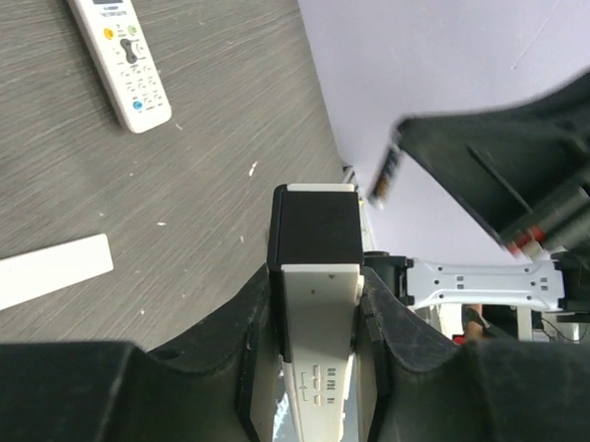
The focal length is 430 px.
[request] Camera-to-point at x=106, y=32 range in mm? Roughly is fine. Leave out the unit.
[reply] 318
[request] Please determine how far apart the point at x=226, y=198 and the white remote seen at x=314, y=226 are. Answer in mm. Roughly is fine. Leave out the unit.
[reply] 374
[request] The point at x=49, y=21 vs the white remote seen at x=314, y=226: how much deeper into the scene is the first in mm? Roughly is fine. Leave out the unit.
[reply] 197
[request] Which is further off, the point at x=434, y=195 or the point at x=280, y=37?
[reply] point at x=434, y=195
